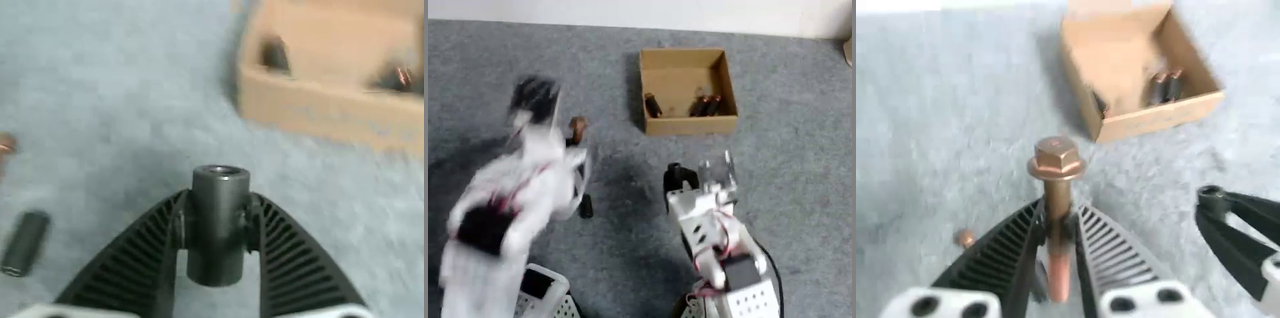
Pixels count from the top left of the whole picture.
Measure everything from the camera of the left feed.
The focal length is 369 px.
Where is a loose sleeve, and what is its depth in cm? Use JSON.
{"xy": [24, 241], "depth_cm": 21.1}
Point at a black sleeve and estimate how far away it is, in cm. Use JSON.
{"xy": [217, 187], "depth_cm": 11.0}
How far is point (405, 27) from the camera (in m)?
0.321
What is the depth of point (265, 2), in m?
0.276
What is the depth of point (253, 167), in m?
0.249
